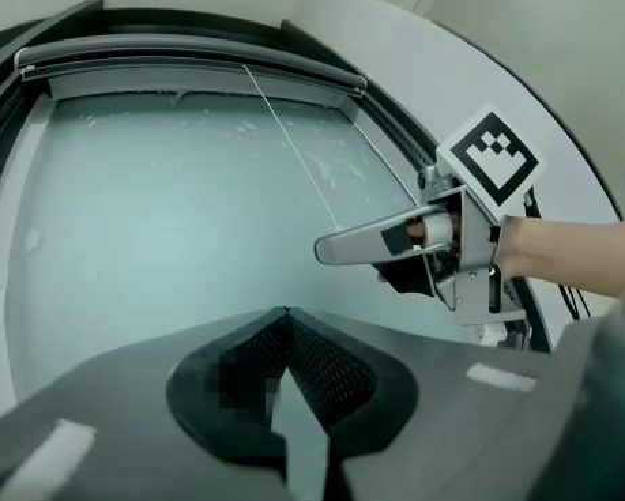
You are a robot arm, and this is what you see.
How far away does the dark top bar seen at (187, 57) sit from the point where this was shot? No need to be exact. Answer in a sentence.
The camera is separated from the dark top bar seen at (187, 57) by 10 inches.

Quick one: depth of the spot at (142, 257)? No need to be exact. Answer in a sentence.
The spot at (142, 257) sits 8 inches from the camera.

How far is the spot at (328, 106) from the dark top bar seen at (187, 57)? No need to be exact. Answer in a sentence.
Measured in 3D, the distance from the spot at (328, 106) to the dark top bar seen at (187, 57) is 19 inches.

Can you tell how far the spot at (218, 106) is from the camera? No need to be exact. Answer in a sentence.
The distance from the camera to the spot at (218, 106) is 14 inches.

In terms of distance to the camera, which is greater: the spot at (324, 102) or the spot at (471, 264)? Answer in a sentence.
Between the spot at (324, 102) and the spot at (471, 264), the one lying at greater depth is the spot at (324, 102).

